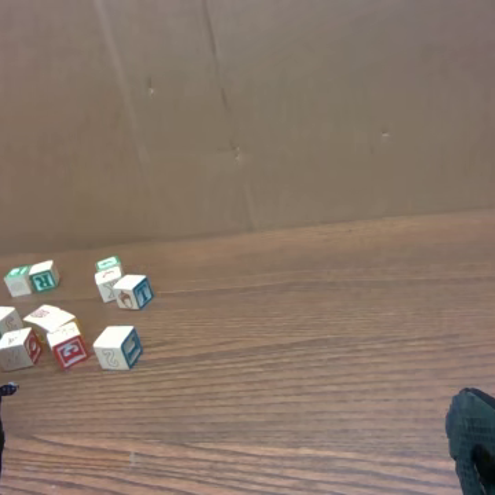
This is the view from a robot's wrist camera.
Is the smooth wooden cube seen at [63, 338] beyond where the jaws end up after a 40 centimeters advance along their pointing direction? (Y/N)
N.
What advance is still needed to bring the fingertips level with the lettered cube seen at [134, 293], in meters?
That'd be 0.367 meters.
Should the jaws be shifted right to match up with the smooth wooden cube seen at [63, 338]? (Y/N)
N.
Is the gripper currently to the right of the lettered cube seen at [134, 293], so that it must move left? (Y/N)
Y.
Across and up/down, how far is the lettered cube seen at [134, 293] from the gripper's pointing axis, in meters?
To center the lettered cube seen at [134, 293] on the tool axis, the gripper moves 0.118 meters to the left and 0.189 meters down.
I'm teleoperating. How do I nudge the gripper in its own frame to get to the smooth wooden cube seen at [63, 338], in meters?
Move the gripper 0.171 meters to the left, 0.195 meters down and 0.288 meters forward.
